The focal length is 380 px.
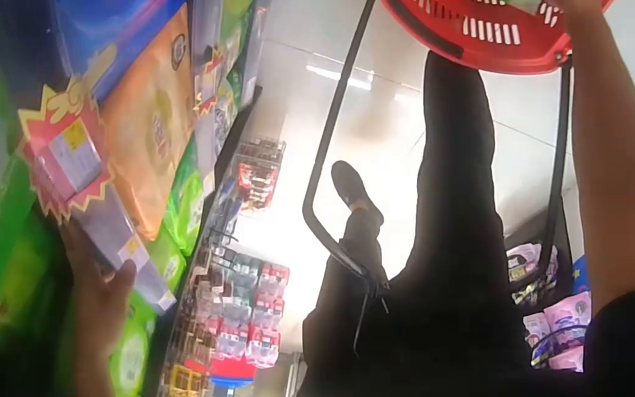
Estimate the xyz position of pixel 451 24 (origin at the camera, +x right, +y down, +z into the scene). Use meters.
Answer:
(0.214, -0.288, 0.551)

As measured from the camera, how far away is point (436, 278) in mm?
517

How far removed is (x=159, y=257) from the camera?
2.377 ft

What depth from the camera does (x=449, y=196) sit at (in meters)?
0.558

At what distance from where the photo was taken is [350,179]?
4.086 ft

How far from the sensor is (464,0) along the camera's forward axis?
0.597 m

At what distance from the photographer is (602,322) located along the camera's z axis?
194 millimetres

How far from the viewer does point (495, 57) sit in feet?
1.728

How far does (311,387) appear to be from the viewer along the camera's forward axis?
56.7 centimetres

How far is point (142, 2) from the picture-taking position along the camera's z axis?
0.328 meters
